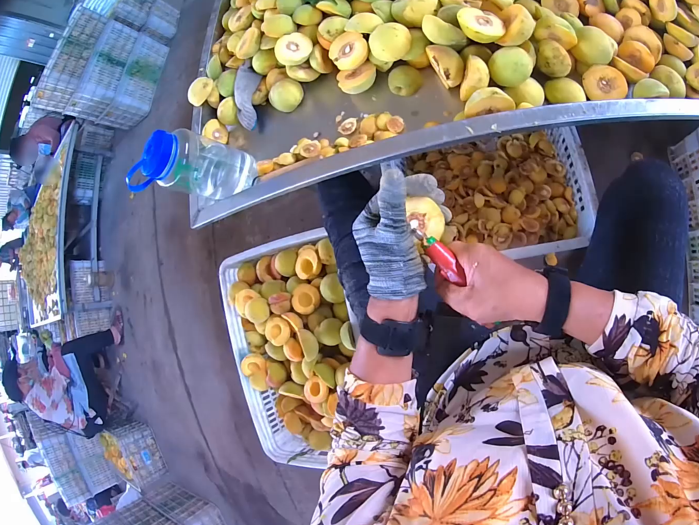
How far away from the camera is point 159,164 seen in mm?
360

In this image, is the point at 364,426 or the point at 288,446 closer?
the point at 364,426

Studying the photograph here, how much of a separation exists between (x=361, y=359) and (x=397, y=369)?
3.7 centimetres

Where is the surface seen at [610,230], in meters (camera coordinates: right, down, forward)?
(0.346, -0.049, 0.324)

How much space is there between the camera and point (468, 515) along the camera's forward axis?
0.15 metres

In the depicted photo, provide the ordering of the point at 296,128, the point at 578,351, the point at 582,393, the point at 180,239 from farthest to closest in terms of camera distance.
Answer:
the point at 180,239
the point at 296,128
the point at 578,351
the point at 582,393

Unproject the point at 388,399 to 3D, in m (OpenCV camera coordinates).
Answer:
(0.036, 0.137, 0.300)

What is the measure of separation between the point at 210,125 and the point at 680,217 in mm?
773

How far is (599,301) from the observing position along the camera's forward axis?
20.6 cm

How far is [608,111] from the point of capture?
26.2 cm

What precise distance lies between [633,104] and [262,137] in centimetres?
60.3

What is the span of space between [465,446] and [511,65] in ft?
1.40

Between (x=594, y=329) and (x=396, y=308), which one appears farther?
(x=396, y=308)

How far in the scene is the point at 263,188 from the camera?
1.596ft

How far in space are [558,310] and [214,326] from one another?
1168mm

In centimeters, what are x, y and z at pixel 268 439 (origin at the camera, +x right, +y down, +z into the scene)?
(-22.6, 44.1, 71.2)

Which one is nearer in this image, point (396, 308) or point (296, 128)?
point (396, 308)

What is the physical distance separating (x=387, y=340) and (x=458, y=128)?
10.18 inches

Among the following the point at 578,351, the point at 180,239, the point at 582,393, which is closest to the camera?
the point at 582,393

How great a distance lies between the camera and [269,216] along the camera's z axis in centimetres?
101.7

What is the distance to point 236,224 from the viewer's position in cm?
109.2

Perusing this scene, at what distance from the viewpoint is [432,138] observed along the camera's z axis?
0.36 meters

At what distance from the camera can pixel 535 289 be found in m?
0.23
